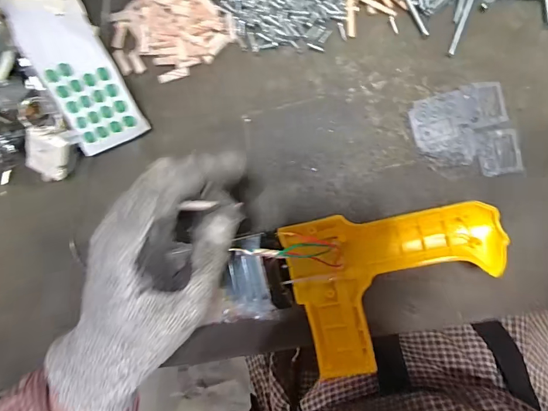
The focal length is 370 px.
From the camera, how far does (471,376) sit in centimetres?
39.8

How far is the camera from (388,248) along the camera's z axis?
0.882 feet

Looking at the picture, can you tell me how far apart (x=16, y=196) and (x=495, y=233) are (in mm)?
396

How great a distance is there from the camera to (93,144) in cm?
30.6

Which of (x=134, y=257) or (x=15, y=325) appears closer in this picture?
(x=134, y=257)

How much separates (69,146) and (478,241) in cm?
31.6

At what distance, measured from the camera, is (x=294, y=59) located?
295 mm

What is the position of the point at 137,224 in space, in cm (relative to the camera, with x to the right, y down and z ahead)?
(-6.6, 0.9, 17.9)

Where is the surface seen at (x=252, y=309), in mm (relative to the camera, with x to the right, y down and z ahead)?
(-16, 77, 275)

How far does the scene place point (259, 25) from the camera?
29.3cm

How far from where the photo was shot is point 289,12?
0.946 ft

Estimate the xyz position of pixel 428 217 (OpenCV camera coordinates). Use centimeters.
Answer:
(11.0, 0.8, 26.4)

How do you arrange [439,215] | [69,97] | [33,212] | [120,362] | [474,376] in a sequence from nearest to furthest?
[120,362] → [439,215] → [69,97] → [33,212] → [474,376]

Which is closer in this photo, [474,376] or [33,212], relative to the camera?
[33,212]

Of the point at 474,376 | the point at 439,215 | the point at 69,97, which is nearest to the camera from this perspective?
the point at 439,215

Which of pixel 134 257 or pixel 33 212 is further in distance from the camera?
pixel 33 212

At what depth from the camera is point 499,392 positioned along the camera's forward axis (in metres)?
0.336

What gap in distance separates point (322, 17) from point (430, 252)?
0.197 meters

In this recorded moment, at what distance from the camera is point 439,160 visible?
0.286 metres

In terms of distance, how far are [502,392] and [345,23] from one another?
34.9cm

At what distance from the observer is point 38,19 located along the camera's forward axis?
26.6 centimetres

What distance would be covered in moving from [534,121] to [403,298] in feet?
0.546

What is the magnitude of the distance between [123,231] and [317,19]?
22.0 centimetres
